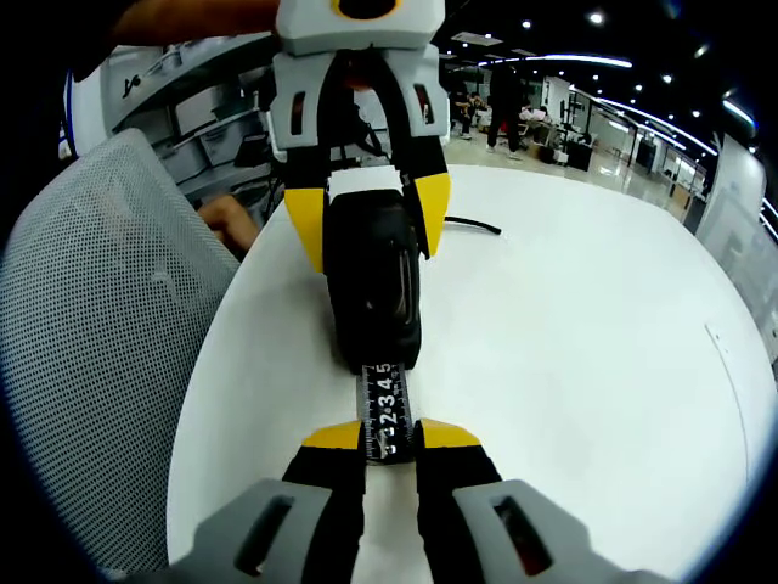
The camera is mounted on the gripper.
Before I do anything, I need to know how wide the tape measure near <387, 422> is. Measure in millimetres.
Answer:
The tape measure near <387, 422>: about 23 mm.
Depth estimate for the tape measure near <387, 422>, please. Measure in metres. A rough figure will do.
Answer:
It's 0.11 m away.
